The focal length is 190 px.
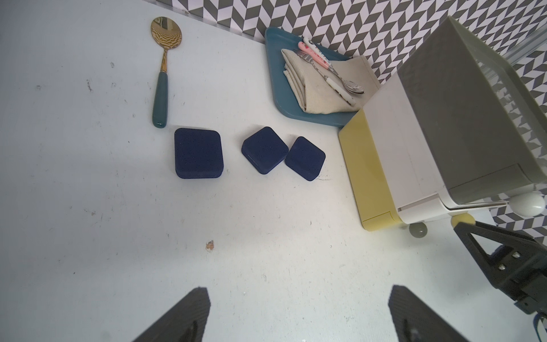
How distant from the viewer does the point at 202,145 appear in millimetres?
260

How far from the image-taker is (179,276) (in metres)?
0.212

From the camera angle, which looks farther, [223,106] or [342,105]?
[342,105]

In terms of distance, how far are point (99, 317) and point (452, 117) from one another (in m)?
0.412

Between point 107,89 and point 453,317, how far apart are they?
668 millimetres

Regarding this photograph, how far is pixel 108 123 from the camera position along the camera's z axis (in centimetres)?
23.7

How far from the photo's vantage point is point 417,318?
7.6cm

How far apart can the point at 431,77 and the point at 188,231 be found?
1.148ft

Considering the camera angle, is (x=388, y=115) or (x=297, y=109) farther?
(x=297, y=109)

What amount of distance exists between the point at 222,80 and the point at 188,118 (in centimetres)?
10.0

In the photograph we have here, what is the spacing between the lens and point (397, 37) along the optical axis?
1.587 ft

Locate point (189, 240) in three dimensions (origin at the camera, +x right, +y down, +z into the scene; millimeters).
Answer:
(-120, 64, 228)

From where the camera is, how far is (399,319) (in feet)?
0.288

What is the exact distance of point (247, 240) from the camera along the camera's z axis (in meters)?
0.256

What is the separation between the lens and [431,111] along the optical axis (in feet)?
0.788

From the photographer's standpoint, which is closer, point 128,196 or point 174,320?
point 174,320

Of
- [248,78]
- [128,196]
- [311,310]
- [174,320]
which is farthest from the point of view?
[248,78]

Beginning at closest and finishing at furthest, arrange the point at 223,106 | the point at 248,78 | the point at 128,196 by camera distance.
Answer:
the point at 128,196, the point at 223,106, the point at 248,78

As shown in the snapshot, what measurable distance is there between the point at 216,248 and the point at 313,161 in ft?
0.647

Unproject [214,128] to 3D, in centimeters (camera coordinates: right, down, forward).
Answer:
(-11.7, -8.1, 29.6)

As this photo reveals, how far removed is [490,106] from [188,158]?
0.339 meters

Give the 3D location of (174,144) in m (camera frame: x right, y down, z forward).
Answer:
(-0.148, -0.047, 0.245)

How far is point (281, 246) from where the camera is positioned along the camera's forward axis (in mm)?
273
